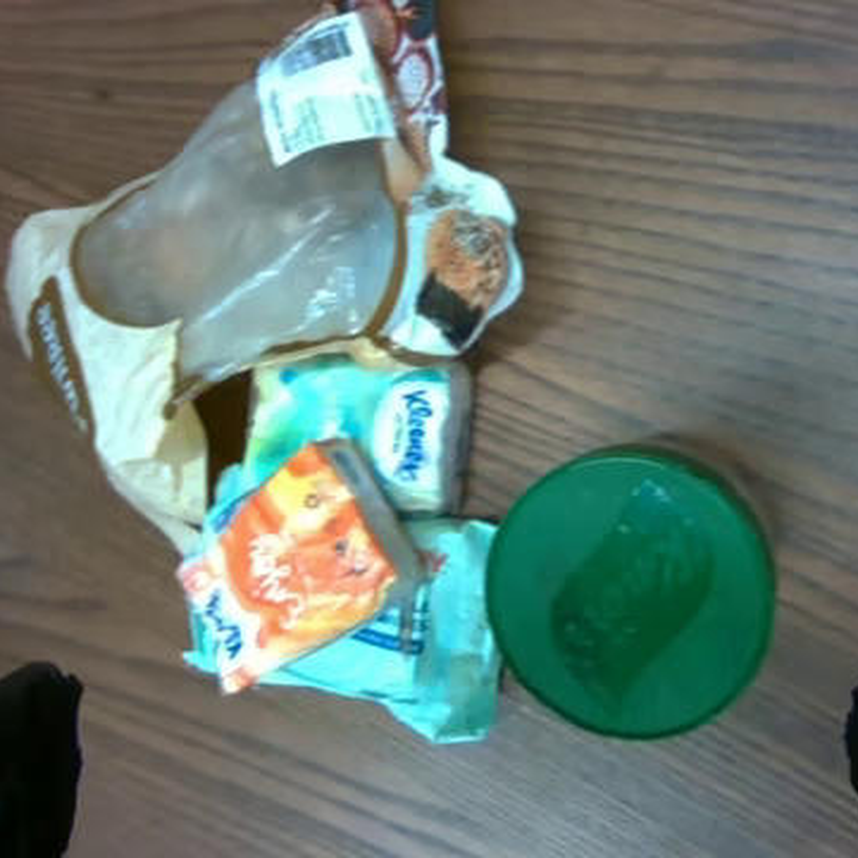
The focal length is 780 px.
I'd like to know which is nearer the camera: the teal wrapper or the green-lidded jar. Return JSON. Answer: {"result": "green-lidded jar"}
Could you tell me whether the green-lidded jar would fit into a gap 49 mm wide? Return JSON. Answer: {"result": false}
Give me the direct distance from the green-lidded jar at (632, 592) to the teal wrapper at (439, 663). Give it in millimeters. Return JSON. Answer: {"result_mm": 100}
